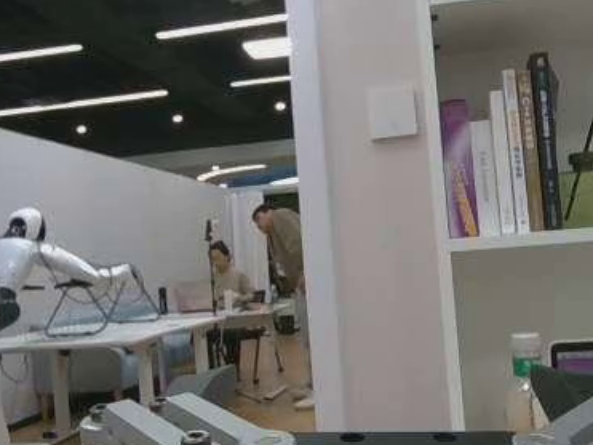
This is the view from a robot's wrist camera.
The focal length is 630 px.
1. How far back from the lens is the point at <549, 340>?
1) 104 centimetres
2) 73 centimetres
1
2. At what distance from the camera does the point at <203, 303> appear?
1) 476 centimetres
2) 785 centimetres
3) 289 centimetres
1
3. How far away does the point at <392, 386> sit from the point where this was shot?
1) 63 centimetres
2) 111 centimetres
2
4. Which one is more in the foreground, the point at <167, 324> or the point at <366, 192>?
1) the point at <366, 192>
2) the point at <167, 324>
1
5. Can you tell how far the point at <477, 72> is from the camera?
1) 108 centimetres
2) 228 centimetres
1
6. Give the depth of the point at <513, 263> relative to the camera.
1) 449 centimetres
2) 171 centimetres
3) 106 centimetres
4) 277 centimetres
3
